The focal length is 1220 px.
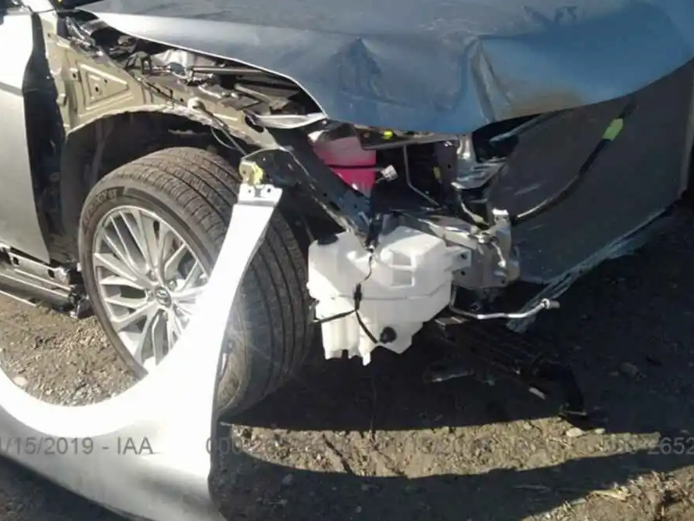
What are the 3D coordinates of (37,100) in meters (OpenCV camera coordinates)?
(-0.96, -0.50, 3.71)

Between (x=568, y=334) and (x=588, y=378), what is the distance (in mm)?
246

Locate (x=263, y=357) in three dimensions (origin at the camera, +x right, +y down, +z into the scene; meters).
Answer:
(-0.23, 0.26, 3.36)

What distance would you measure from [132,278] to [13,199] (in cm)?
60

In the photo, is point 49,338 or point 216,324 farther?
point 49,338

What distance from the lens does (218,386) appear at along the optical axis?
306 centimetres

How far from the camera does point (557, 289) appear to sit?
11.1 ft

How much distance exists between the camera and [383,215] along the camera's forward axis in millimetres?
3205

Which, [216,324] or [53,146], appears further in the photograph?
[53,146]

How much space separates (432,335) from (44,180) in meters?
1.38

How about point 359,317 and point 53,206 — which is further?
point 53,206

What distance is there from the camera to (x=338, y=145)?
128 inches

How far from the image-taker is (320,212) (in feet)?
10.8

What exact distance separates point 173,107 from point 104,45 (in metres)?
0.35

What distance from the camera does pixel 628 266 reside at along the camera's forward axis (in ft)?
14.5

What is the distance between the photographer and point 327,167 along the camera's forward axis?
3241 millimetres

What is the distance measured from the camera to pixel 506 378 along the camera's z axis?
10.9 ft

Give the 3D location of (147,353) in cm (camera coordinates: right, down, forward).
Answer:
(-61, 28, 372)

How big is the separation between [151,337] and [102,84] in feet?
2.54

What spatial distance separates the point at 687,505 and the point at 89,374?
1845 millimetres

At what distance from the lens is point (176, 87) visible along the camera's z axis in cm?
341
